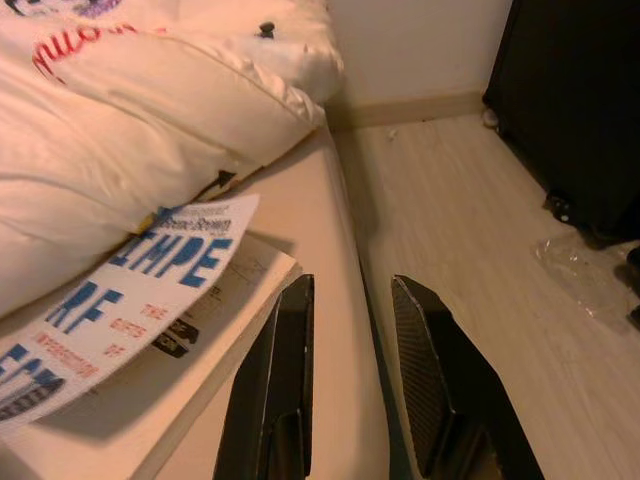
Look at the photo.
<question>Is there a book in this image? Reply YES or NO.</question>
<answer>YES.</answer>
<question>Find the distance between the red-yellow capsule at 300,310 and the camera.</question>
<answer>I don't see the red-yellow capsule anywhere in the frame.</answer>
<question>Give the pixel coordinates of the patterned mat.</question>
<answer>I can't answer that: there isn't a patterned mat in the photo.</answer>
